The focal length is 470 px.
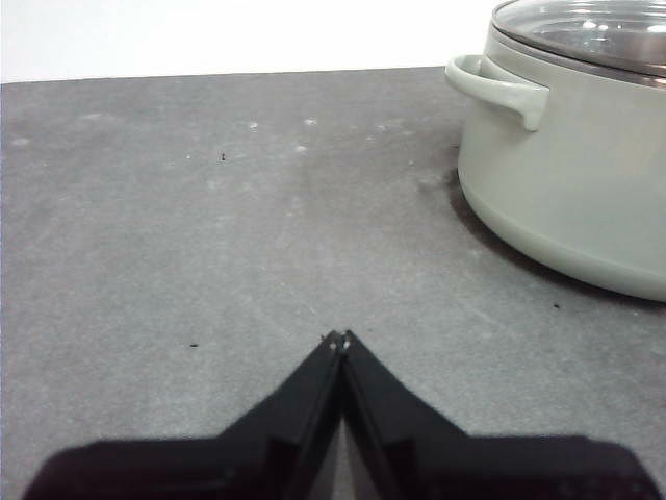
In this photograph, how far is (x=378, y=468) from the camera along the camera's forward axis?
0.258 ft

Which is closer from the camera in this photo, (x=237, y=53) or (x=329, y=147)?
(x=329, y=147)

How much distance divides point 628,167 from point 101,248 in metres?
0.33

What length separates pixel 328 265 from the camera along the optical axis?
0.32 meters

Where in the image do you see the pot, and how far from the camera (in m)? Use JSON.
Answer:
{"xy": [567, 176], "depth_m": 0.261}

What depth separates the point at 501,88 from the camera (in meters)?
0.26

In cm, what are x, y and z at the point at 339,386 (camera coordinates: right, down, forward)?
(0.0, 3.3, 11.4)

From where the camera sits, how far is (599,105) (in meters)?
0.24

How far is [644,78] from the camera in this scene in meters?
0.22

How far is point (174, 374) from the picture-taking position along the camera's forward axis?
0.25 m

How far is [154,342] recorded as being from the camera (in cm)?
26.6

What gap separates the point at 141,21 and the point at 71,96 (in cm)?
14.2

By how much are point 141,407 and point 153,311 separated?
68mm

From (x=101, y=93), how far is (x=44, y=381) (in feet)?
1.59

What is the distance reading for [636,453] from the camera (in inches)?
8.47

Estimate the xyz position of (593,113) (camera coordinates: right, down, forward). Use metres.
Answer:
(0.127, -0.069, 0.239)

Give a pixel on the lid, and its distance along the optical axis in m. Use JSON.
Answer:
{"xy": [589, 25], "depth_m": 0.362}

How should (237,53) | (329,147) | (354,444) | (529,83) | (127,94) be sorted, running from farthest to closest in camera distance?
1. (237,53)
2. (127,94)
3. (329,147)
4. (529,83)
5. (354,444)

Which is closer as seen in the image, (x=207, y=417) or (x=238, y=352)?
(x=207, y=417)
